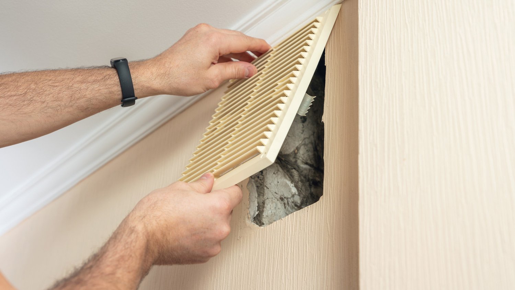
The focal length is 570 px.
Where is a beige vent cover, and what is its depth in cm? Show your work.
Position in the image: (260, 108)
Endpoints: (190, 180), (339, 4)
Apparent size = sqrt((339 - 190)^2 + (180 - 4)^2) = 231 px
True size: about 26.1 cm
Depth = focal length * true size / apparent size = 570 * 26.1 / 231 = 64.4 cm
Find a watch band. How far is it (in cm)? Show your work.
Position in the image: (124, 81)
Endpoints: (118, 57), (130, 105)
Apparent size = sqrt((130 - 118)^2 + (105 - 57)^2) = 49 px
True size: about 6.2 cm
Depth = focal length * true size / apparent size = 570 * 6.2 / 49 = 72.1 cm
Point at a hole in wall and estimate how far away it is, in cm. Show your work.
Position in the image: (293, 164)
Endpoints: (268, 224), (324, 54)
Apparent size = sqrt((324 - 268)^2 + (224 - 54)^2) = 179 px
True size: about 21.2 cm
Depth = focal length * true size / apparent size = 570 * 21.2 / 179 = 67.5 cm
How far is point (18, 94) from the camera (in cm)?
71.7
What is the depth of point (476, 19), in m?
0.52
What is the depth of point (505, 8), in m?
0.51
